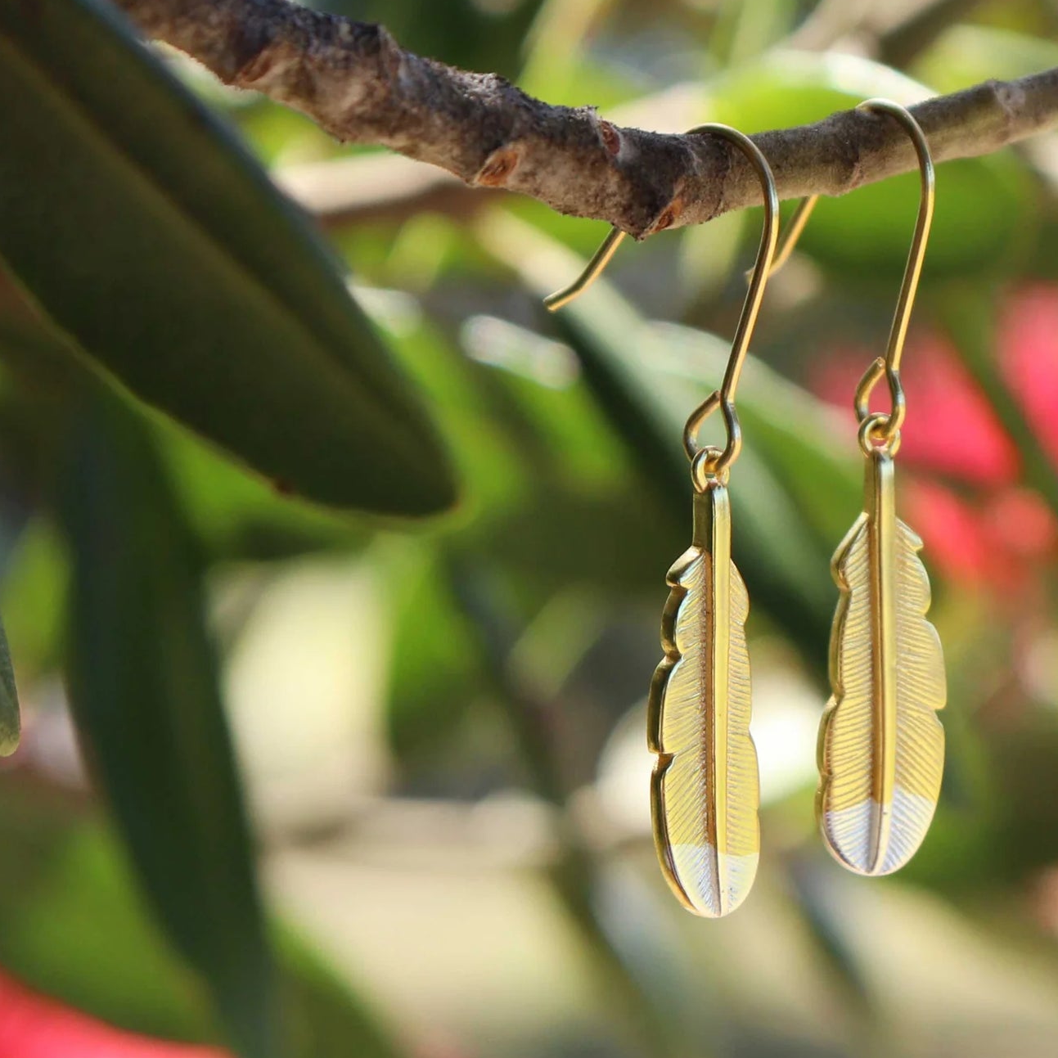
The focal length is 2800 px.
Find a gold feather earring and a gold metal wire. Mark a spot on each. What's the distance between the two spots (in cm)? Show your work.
Gold feather earring: at (709, 633), depth ≈ 14.4 cm
Gold metal wire: at (754, 294), depth ≈ 15.0 cm
Gap across the image ≈ 1.8 cm
Depth gap = 15.0 − 14.4 = 0.6 cm
Total distance = √(gap across the image² + depth gap²) = √(1.8² + 0.6²) = 1.9 cm
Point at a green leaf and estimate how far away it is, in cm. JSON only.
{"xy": [162, 720], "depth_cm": 20.0}
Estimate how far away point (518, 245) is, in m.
0.24
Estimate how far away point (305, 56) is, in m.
0.12
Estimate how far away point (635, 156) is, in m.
0.13
